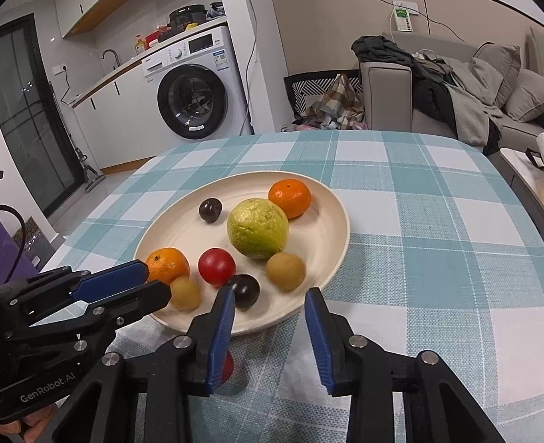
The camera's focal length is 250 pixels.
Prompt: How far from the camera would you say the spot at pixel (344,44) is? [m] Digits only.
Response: 1.299

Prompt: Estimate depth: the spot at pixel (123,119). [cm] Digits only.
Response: 157.4

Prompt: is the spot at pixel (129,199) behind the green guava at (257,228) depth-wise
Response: Yes

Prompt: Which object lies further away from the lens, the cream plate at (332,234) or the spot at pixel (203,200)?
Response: spot at pixel (203,200)

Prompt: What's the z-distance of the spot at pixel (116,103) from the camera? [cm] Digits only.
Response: 148.5

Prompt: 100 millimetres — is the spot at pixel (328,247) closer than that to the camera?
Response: No

